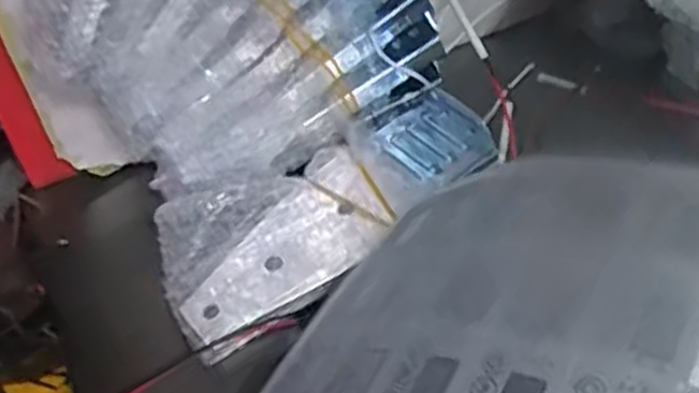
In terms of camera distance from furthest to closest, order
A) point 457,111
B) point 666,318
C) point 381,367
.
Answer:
point 457,111
point 381,367
point 666,318

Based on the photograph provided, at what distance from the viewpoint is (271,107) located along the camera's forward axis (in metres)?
0.441

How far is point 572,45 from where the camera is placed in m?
0.591

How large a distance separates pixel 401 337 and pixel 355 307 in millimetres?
42

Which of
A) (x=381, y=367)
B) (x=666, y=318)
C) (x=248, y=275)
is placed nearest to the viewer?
(x=666, y=318)

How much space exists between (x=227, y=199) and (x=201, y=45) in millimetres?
83

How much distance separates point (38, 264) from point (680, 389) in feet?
1.206

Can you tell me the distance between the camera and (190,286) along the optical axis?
42.1cm

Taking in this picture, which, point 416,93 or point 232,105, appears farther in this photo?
point 416,93

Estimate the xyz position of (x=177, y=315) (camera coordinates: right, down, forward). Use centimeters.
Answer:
(-8.3, 5.7, 40.7)

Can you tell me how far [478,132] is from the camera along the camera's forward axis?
44.5cm

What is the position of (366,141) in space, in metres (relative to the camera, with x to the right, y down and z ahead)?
(0.009, -0.030, 0.460)

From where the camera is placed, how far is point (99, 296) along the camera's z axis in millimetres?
504

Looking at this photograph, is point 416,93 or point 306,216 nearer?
point 306,216

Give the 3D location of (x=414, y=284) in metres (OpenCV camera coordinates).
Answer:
(0.026, 0.035, 0.336)

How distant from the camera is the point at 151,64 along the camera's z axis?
1.315 ft

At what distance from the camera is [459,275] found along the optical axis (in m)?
0.319

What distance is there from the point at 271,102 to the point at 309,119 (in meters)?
0.024

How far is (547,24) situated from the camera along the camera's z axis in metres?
0.579

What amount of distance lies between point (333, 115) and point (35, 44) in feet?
0.503

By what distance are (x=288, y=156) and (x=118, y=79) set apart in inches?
3.81

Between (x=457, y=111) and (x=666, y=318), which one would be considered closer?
(x=666, y=318)

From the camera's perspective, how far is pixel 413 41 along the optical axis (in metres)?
0.463
